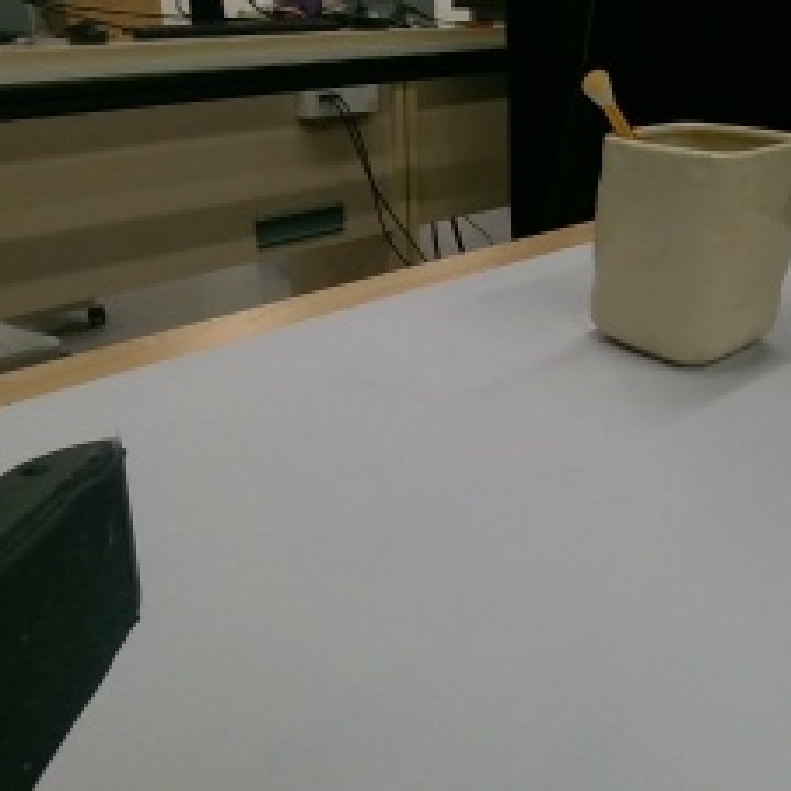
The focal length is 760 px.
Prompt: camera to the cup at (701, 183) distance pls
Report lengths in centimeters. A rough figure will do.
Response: About 34 centimeters

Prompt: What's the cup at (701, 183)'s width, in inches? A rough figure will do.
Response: About 4 inches

